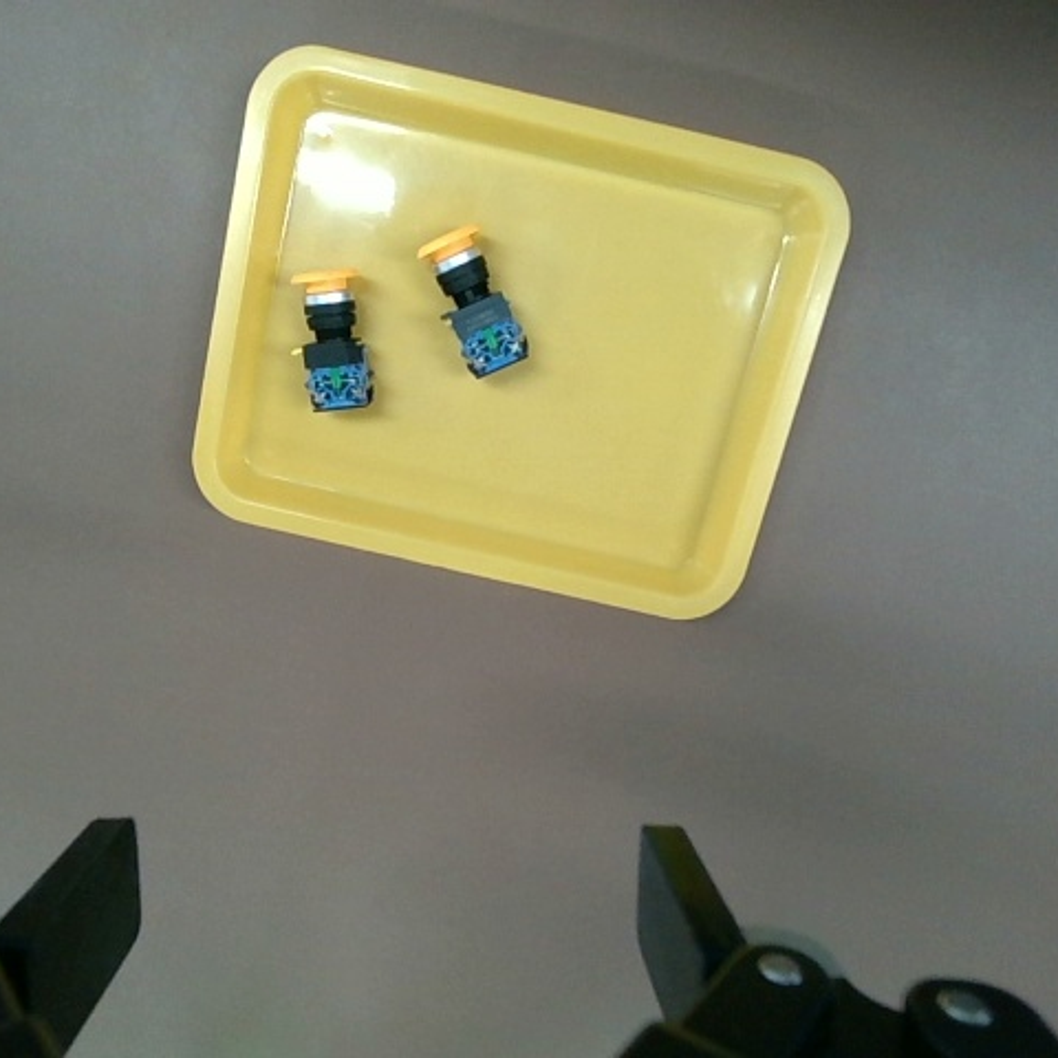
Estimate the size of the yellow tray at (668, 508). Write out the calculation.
Real size ≈ 33.4 cm
Opposite edges: (222, 270), (796, 403)
Size in the image = sqrt((796 - 222)^2 + (403 - 270)^2) = 589 px
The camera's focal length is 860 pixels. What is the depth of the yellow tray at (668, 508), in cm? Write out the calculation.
Depth = focal length * real size / size in the image = 860 * 33.4 / 589 = 48.8 cm
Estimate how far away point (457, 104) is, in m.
0.456
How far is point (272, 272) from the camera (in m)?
0.500
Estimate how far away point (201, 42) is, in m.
0.478
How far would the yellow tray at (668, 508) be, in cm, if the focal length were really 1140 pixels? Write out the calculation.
Depth = focal length * real size / size in the image = 1140 * 33.4 / 589 = 64.6 cm
